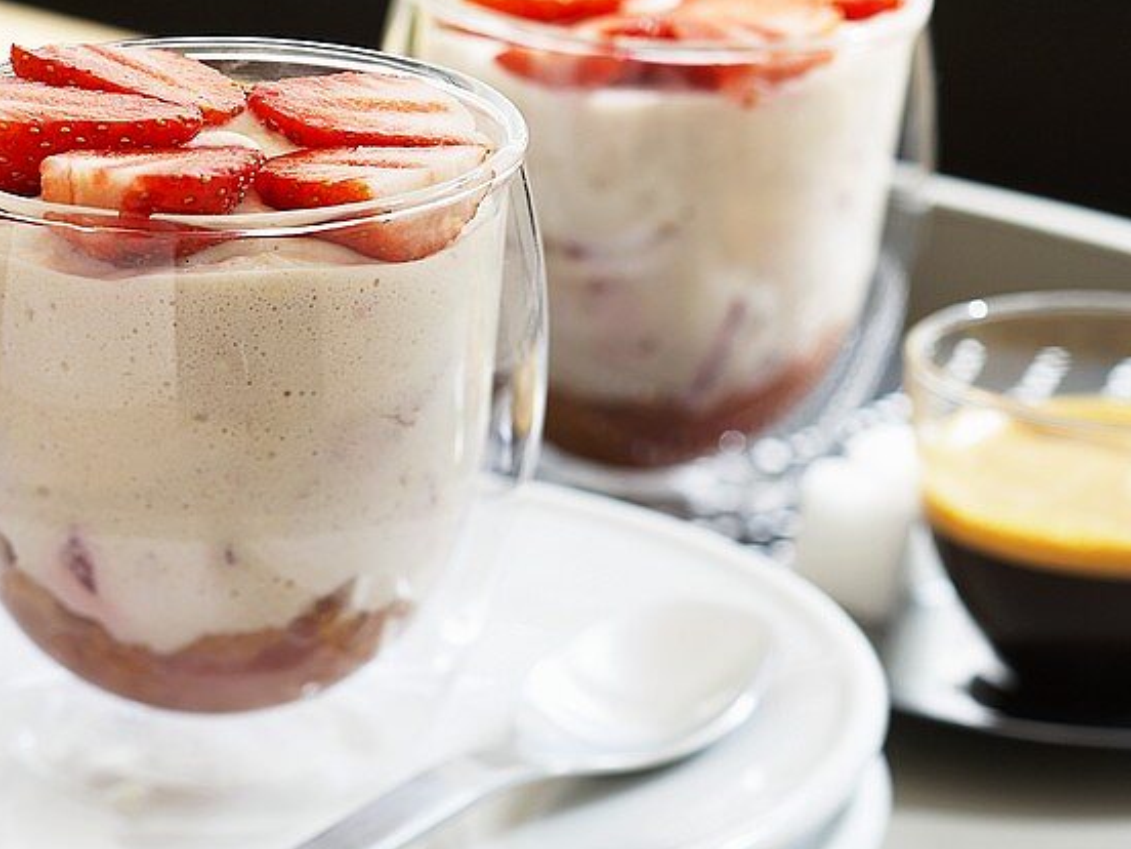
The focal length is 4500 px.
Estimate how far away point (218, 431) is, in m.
0.648
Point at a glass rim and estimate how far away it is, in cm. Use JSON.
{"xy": [257, 218], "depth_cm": 63.4}
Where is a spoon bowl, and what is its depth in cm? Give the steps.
Position in the image: (642, 690)
Edge pixels: (515, 741), (765, 638)
Size in pixels = sqrt((765 - 515)**2 + (741 - 638)**2) = 270 px
True size ~ 4.1 cm
Distance from the camera = focal length * true size / size in pixels = 4500 * 4.1 / 270 = 68.3 cm
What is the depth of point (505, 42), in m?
0.810
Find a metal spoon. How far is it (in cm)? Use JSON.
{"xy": [550, 739], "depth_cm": 67.4}
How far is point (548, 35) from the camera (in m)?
0.807
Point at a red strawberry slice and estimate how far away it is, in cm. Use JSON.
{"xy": [37, 128], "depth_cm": 64.9}
